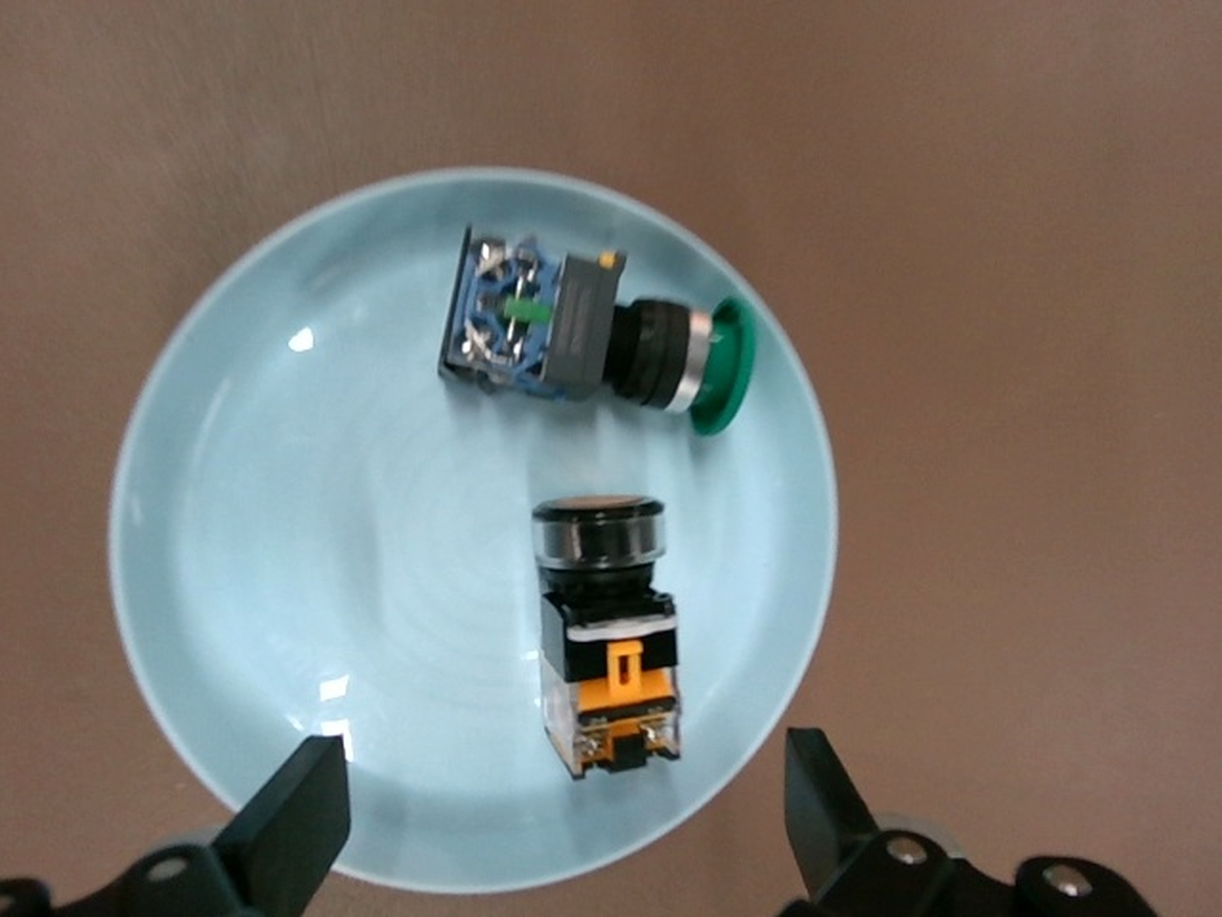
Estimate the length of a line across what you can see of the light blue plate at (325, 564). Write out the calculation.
Physical size ~ 18.4 cm
Edges: (165, 349), (786, 706)
Size in the image = sqrt((786 - 165)**2 + (706 - 349)**2) = 716 px
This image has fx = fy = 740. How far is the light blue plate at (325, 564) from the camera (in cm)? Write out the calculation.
Distance from the camera = focal length * physical size / size in the image = 740 * 18.4 / 716 = 19.0 cm
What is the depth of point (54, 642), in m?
0.17
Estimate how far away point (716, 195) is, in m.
0.22
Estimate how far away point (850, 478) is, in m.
0.24
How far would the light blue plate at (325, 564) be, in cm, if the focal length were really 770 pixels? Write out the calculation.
Distance from the camera = focal length * physical size / size in the image = 770 * 18.4 / 716 = 19.8 cm
